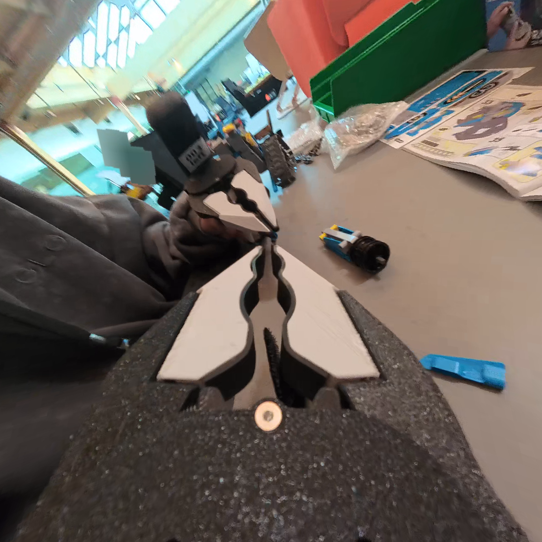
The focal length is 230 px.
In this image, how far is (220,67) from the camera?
4.841 metres

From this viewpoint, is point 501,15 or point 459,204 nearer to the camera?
point 459,204

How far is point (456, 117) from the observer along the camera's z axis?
0.301 meters

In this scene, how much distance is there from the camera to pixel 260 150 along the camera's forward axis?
18.63 inches

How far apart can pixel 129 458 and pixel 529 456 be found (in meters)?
0.165

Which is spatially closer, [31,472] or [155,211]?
[31,472]

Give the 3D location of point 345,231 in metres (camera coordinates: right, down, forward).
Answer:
(0.082, -0.044, 0.248)

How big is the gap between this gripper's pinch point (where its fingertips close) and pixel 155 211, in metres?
0.384

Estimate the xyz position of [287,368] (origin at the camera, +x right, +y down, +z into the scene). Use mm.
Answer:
(5, 32, 74)

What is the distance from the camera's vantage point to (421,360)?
0.149 meters

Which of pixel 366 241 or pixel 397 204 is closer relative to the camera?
pixel 366 241

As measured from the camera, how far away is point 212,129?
4.900 m

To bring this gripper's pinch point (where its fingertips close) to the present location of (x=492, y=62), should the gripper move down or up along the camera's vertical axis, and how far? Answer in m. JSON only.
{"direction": "up", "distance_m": 0.301}

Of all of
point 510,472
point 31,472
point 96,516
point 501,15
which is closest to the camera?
point 96,516

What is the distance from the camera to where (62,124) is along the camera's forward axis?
4.786 meters

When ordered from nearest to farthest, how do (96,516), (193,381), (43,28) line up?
1. (96,516)
2. (193,381)
3. (43,28)

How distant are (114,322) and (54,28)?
18.368ft

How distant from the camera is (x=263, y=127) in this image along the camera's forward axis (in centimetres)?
111.8

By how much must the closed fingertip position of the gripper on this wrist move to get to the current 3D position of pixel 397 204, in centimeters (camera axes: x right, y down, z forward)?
(14.5, -6.1, 10.7)

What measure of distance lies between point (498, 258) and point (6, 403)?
16.33 inches

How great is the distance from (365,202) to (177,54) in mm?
6655

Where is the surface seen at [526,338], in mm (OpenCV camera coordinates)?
(146, 39, 130)

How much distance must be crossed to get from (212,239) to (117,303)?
0.519 feet

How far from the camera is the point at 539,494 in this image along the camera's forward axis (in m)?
0.097

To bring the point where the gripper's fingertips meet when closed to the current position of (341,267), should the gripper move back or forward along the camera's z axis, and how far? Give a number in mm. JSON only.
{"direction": "forward", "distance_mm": 91}

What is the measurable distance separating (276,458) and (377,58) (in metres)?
0.553

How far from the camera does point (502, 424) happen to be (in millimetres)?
115
